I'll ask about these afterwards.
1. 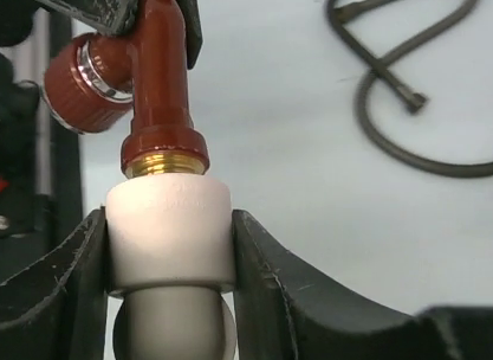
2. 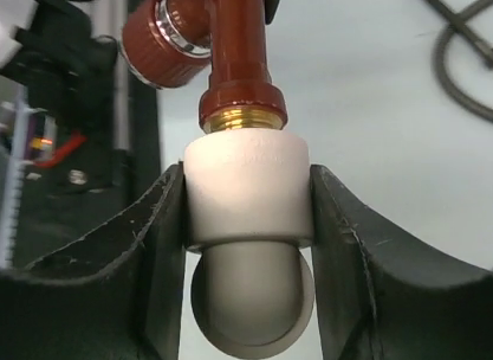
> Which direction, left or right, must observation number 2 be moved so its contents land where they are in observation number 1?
Left
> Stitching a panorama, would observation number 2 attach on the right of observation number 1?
No
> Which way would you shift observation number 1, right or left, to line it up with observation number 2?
Right
